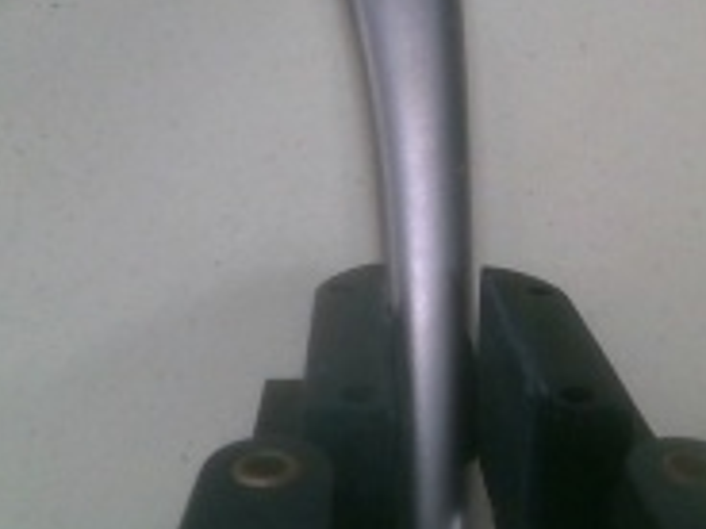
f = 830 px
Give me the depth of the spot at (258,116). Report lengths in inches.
4.8 inches
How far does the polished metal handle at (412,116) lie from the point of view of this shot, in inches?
4.2 inches
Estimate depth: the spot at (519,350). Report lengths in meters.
0.080 meters
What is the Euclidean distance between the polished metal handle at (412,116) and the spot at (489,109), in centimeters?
2.5 centimeters
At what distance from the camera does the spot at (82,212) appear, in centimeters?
11.5 centimeters
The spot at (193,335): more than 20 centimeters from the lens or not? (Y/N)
N
